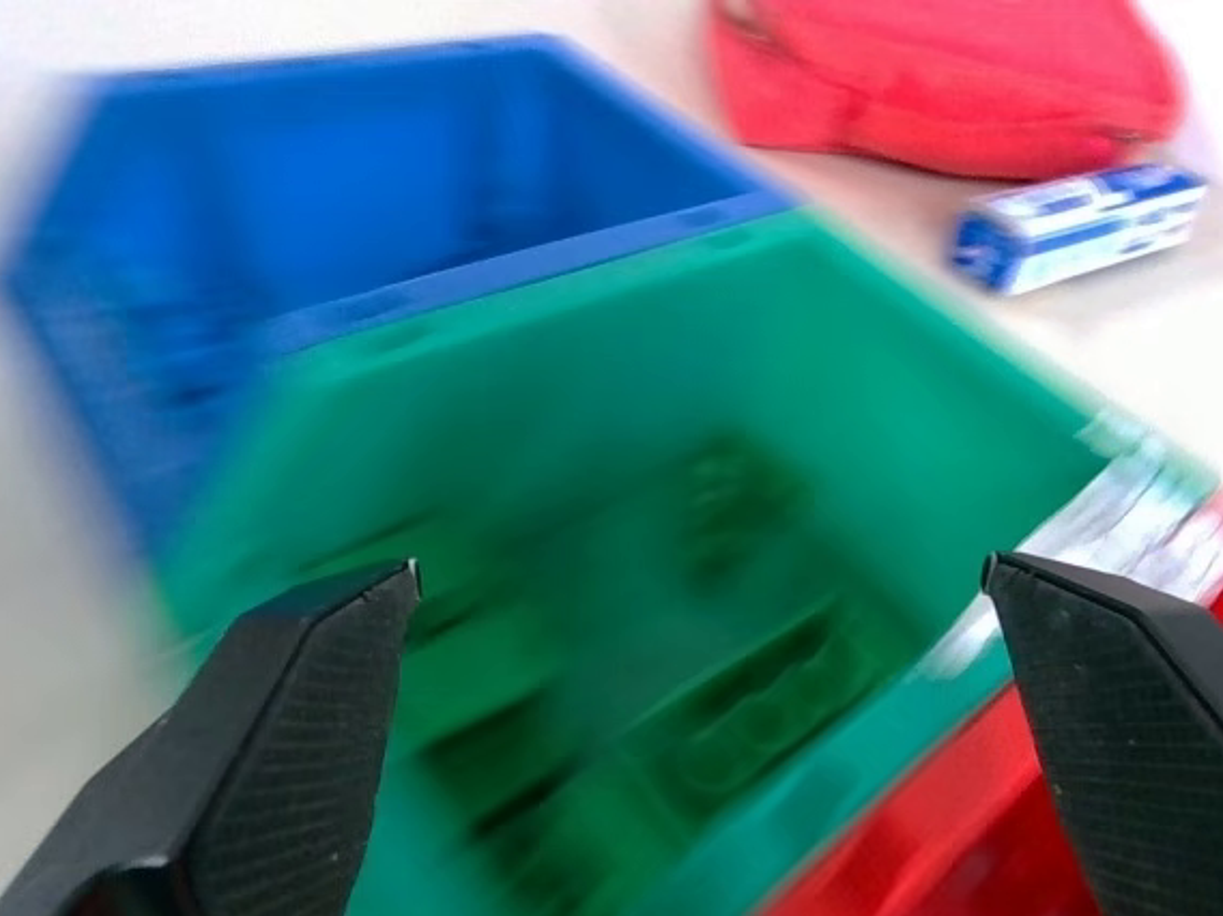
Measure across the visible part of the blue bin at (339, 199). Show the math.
Actual span ~ 17.1 cm
Endpoints: (50, 360), (589, 61)
Span in the image = sqrt((589 - 50)**2 + (360 - 61)**2) = 616 px
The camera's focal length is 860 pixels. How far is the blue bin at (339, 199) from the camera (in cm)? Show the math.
Depth = focal length * actual span / span in the image = 860 * 17.1 / 616 = 23.9 cm
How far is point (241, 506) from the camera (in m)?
0.154
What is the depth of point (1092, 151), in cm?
42.3
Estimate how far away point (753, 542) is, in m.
0.228
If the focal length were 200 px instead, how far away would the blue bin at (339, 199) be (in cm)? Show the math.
Depth = focal length * actual span / span in the image = 200 * 17.1 / 616 = 5.6 cm
